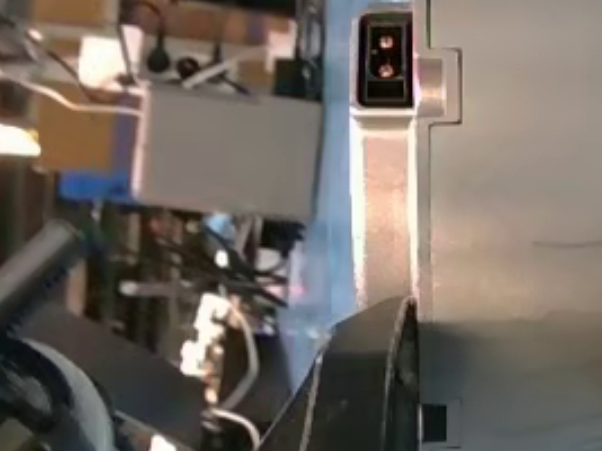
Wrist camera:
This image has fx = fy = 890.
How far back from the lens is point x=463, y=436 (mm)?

96

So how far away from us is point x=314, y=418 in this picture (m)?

0.074

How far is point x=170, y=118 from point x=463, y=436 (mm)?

796

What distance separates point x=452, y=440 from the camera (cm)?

9.7

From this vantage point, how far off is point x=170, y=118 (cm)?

87.0

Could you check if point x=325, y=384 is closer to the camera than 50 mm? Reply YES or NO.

NO

